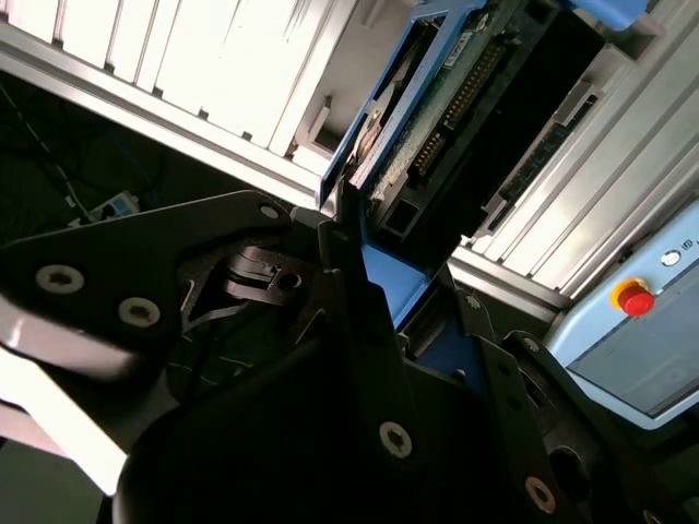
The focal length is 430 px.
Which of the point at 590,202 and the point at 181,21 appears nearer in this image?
the point at 181,21

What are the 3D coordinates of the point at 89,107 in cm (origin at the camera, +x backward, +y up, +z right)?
(-36.2, 12.9, -21.9)

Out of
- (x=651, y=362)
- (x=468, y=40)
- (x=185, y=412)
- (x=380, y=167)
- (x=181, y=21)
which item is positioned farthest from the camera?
(x=651, y=362)

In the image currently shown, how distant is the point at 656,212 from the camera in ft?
1.395

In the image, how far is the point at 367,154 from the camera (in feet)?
0.569

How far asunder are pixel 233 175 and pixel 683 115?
1.334ft

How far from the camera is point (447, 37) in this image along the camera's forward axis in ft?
0.445

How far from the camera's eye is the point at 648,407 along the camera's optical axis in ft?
1.714

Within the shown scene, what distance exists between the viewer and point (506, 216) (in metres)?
0.387

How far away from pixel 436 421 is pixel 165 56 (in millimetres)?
367

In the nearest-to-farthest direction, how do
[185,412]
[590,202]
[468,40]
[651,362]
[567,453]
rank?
[185,412] < [567,453] < [468,40] < [590,202] < [651,362]

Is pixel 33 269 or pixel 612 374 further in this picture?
pixel 612 374

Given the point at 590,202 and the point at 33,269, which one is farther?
the point at 590,202

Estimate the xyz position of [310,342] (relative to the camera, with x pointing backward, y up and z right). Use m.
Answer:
(-0.087, -0.017, -0.008)

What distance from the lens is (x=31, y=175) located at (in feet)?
4.104

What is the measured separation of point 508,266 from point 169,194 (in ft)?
3.672

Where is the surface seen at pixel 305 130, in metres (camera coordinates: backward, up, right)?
(-0.373, 0.112, -0.037)

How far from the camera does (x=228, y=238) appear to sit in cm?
9.5

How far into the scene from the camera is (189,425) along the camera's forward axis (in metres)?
0.061

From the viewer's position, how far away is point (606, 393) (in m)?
0.507

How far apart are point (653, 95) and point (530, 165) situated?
0.121m

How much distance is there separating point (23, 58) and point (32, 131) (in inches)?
42.18

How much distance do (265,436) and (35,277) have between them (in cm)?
4.2
